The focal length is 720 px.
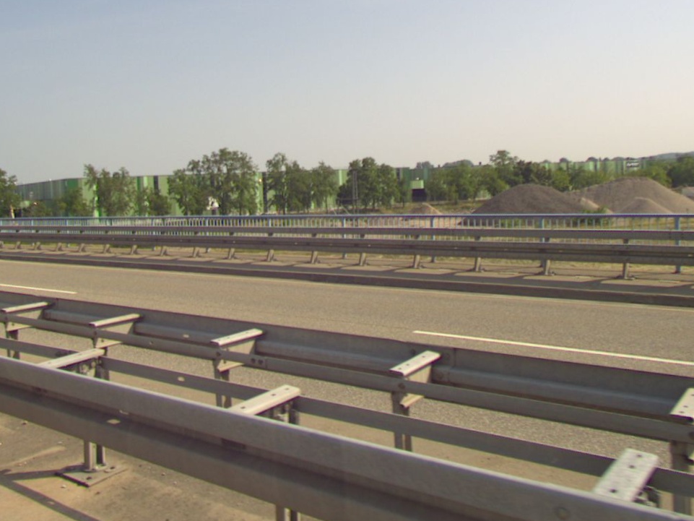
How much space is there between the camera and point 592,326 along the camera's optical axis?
32.3 ft

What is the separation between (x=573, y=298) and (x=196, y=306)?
20.4 feet

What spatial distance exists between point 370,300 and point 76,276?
330 inches

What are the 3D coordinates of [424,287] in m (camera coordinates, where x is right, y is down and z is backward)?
(1.42, 0.48, -14.09)

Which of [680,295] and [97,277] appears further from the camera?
[97,277]

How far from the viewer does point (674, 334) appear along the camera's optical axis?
364 inches

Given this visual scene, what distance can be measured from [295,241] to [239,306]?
5124 mm

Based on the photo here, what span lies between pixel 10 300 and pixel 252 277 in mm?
5337

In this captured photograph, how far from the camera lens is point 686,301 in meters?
11.7

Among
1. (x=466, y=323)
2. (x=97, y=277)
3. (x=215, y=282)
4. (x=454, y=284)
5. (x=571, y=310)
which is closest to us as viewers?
(x=466, y=323)

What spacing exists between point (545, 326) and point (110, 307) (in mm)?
6722

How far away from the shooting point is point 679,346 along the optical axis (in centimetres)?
859

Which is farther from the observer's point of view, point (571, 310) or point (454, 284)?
point (454, 284)

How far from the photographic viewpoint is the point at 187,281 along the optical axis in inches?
612

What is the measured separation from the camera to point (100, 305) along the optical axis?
39.7 ft

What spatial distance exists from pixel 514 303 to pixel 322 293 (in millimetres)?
3369

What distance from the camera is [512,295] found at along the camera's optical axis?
42.1 ft

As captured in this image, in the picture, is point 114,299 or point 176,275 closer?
point 114,299

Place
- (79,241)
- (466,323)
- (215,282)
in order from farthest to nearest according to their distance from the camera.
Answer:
(79,241), (215,282), (466,323)

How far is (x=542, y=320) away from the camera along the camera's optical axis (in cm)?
1027

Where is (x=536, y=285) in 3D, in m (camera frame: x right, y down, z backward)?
(3.18, 0.40, -12.98)

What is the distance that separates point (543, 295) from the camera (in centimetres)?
1277

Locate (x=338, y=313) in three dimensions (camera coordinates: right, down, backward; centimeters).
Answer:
(-16, 78, -1108)
